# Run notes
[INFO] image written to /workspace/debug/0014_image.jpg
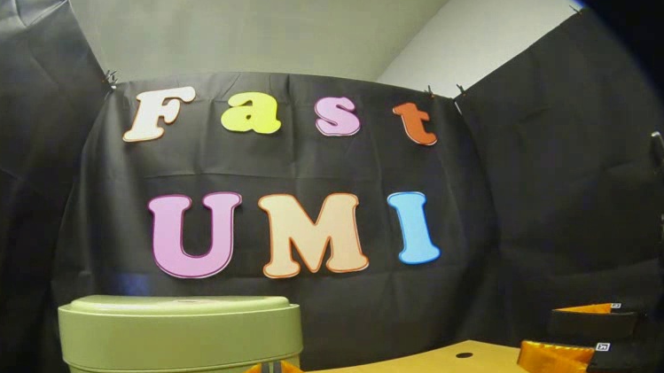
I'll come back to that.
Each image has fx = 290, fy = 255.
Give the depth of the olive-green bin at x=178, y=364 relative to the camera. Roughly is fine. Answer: Depth: 5 inches.
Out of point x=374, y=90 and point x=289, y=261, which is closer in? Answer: Looks like point x=289, y=261.
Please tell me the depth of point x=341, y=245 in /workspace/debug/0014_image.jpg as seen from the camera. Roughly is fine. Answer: Looks like 33 inches.
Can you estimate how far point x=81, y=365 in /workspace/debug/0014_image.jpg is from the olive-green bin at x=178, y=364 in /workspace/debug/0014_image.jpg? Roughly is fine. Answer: ~3 inches
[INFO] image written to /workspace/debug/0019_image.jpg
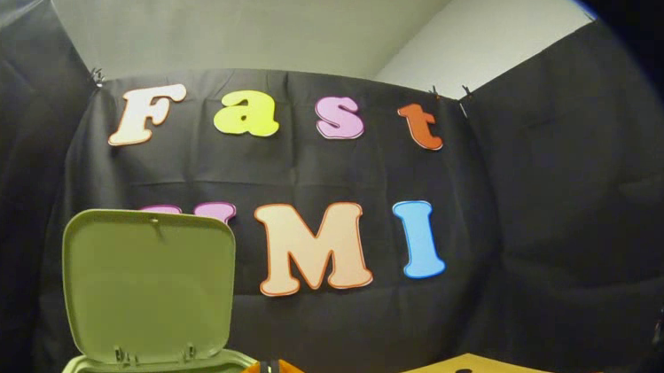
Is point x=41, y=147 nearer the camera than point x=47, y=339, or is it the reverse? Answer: That would be point x=47, y=339.
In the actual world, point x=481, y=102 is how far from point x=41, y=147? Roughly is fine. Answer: The distance is about 65 inches.
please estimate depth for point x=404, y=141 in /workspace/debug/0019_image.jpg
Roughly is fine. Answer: I'd estimate 42 inches.
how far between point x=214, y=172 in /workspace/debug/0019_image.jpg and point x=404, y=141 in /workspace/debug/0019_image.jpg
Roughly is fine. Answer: Approximately 28 inches.
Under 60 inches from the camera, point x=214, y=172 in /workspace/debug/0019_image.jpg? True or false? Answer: true
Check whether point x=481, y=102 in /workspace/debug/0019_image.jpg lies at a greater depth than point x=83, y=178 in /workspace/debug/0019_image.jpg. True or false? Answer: true
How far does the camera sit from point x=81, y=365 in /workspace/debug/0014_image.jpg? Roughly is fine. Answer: The camera is 4 inches from point x=81, y=365 in /workspace/debug/0014_image.jpg.
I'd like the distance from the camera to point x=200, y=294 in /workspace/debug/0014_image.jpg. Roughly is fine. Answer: Point x=200, y=294 in /workspace/debug/0014_image.jpg sits about 27 inches away.
